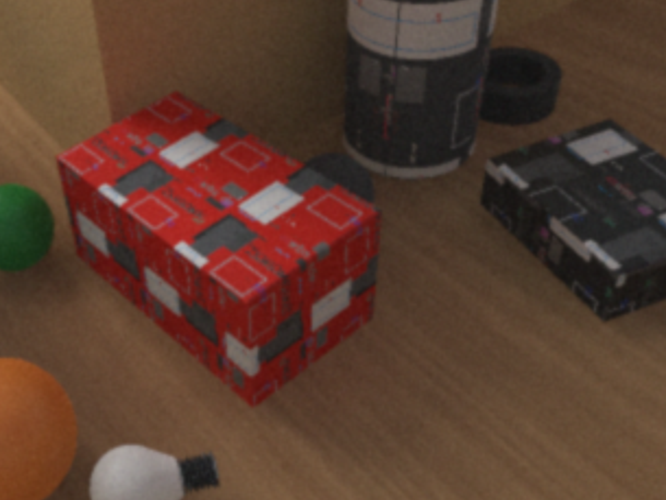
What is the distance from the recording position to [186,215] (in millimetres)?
362

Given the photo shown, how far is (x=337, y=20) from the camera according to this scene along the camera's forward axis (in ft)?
1.568

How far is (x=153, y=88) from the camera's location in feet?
1.378

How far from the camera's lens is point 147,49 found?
404mm

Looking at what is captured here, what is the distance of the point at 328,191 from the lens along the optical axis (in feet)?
1.228

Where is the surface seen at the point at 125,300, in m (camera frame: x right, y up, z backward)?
(-0.095, -0.024, -0.413)

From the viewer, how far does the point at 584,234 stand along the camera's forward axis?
411 mm

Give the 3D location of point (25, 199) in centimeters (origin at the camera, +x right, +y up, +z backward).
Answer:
(-14.1, 2.3, -40.2)

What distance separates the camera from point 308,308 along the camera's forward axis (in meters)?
0.364

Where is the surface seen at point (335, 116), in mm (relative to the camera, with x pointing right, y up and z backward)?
(1, 74, -520)

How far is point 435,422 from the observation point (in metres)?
0.374

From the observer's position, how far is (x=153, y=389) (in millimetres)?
377
